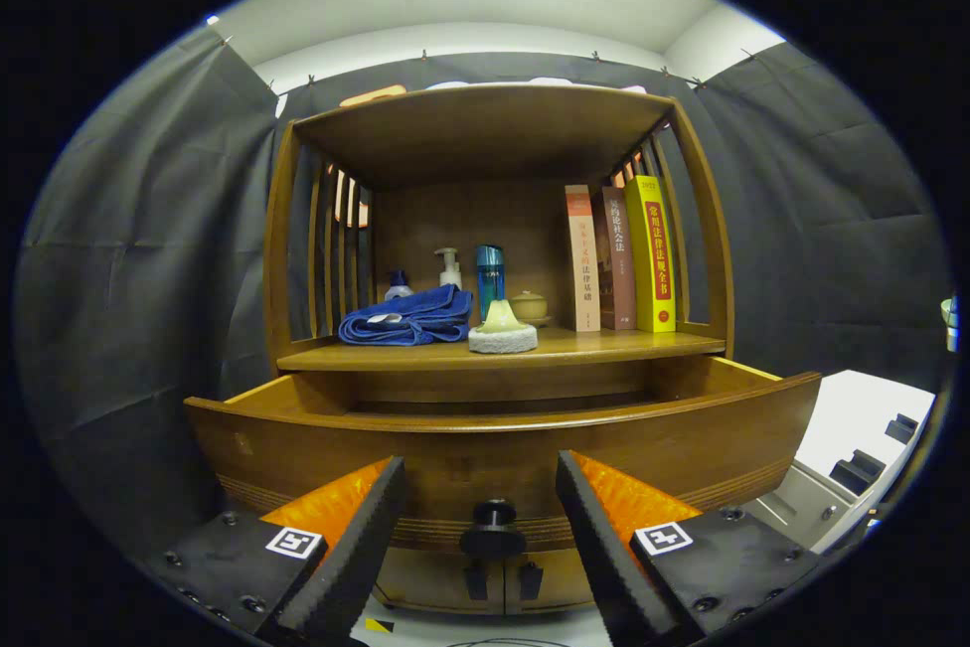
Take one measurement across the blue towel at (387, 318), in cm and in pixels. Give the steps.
Actual span ≈ 19.7 cm
Edges: (341, 323), (470, 311)
Apparent span = √((470 − 341)² + (323 − 311)²) = 130 px
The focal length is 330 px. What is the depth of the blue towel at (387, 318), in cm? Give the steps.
Depth = focal length × actual span ÷ apparent span = 330 × 19.7 ÷ 130 = 50.0 cm
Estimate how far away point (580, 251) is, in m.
0.501
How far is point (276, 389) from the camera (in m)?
0.324
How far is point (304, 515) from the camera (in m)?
0.086
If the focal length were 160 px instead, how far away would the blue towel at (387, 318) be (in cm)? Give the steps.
Depth = focal length × actual span ÷ apparent span = 160 × 19.7 ÷ 130 = 24.2 cm
